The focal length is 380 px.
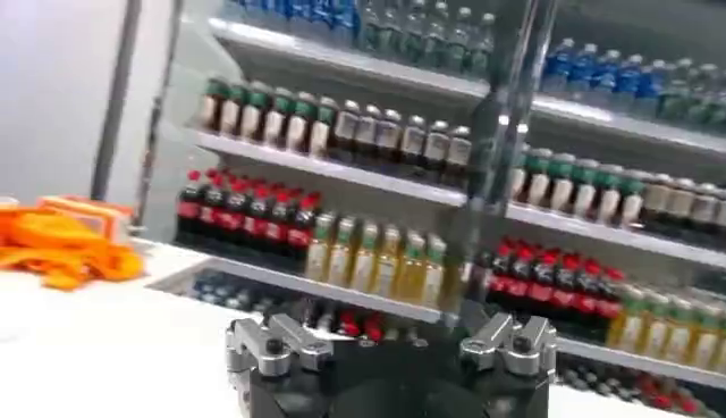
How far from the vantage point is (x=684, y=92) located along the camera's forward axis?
1156 mm

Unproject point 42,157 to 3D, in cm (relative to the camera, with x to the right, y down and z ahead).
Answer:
(-155.3, -27.2, 179.3)

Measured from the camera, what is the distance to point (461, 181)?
117.0 cm

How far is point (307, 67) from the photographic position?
50.37 inches

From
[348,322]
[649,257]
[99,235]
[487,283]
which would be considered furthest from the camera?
[649,257]

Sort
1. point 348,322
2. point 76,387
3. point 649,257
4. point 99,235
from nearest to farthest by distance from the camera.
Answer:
point 76,387 < point 99,235 < point 348,322 < point 649,257

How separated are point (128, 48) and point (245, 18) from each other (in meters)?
0.920

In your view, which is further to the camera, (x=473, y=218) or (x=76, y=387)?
(x=473, y=218)

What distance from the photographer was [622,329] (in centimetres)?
112.8

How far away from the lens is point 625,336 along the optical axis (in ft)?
3.694

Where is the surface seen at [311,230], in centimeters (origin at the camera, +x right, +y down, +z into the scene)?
(-16.2, 5.0, 115.3)

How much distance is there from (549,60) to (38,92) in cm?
222.5

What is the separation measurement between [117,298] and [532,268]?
3.498ft

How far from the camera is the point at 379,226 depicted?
1.242 metres

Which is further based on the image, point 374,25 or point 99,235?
point 374,25

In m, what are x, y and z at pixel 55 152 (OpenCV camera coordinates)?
(-1.493, -0.294, 1.793)

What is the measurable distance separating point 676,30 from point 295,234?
4.657 ft

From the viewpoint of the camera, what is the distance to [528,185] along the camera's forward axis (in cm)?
116.1

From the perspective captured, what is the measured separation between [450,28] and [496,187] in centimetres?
54.9

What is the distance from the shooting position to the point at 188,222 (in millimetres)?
1149

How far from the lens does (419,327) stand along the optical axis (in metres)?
1.286

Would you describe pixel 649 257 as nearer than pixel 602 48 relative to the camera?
No

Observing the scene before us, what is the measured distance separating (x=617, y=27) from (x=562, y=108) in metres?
0.392
